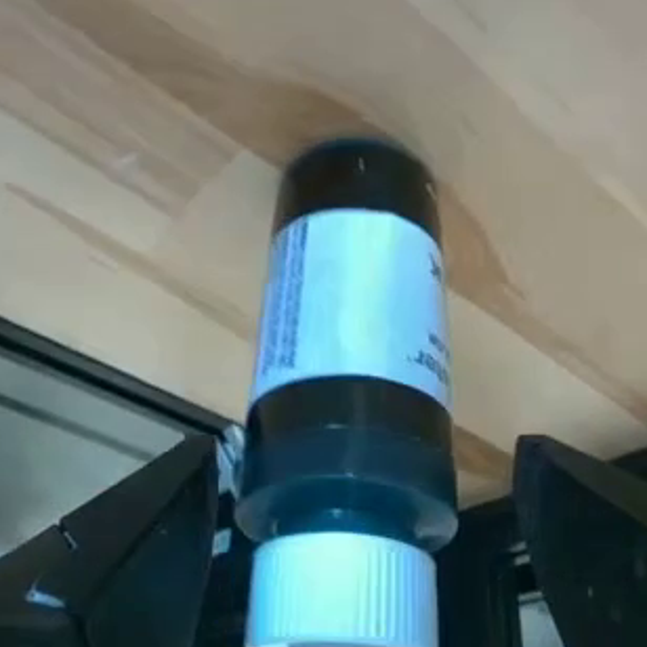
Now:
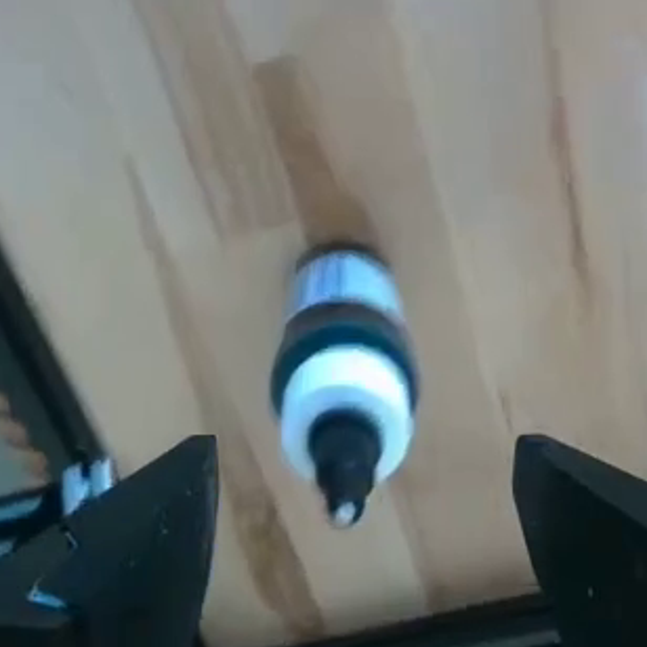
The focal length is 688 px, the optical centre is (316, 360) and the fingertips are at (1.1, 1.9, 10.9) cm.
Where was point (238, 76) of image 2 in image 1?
[28, 24]
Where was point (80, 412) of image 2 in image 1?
[160, 390]
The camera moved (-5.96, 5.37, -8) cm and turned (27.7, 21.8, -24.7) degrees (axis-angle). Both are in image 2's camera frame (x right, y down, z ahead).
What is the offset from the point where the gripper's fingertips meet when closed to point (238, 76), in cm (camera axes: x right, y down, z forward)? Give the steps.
Same point in image 1: (28, 24)
Lens distortion: small
Without the rotation = (28, 24) rotated by (-27.7, -21.8, 24.7) degrees = (-145, 196)
Parallax in x = -145 - 238 = -383 px
Pixels from centre = -145 - 316 = -461 px
Depth = (focal length * move right - pixels from centre * move ahead) / parallax = (688 * (-5.96) - (-461) * (-8)) / (-383) = (-4100.48 - 3688) / (-383) = -7788.48 / (-383) = 20.3 cm
Right of the camera = (x - centre x) * depth / focal length = (238 - 316) * 20.3 / 688 = -2.3 cm
Down from the camera = (y - centre y) * depth / focal length = (76 - 360) * 20.3 / 688 = -8.4 cm
From the fingertips = (right, down, depth) - fingertips = (-2.3, -8.4, 20.3) - (1.1, 1.9, 10.9) = (-3.4, -10.3, 9.4) cm
Between the fingers? no
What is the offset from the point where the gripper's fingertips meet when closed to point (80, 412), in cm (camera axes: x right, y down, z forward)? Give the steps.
Same point in image 1: (160, 390)
Lens distortion: small
Without the rotation = (160, 390) rotated by (-27.7, -21.8, 24.7) degrees = (-287, 627)
Parallax in x = -287 - 80 = -367 px
Pixels from centre = -287 - 316 = -603 px
Depth = (focal length * move right - pixels from centre * move ahead) / parallax = (688 * (-5.96) - (-603) * (-8)) / (-367) = (-4100.48 - 4824) / (-367) = -8924.48 / (-367) = 24.3 cm
Right of the camera = (x - centre x) * depth / focal length = (80 - 316) * 24.3 / 688 = -8.3 cm
Down from the camera = (y - centre y) * depth / focal length = (412 - 360) * 24.3 / 688 = 1.8 cm
From the fingertips = (right, down, depth) - fingertips = (-8.3, 1.8, 24.3) - (1.1, 1.9, 10.9) = (-9.4, -0.1, 13.4) cm
Between the fingers? no
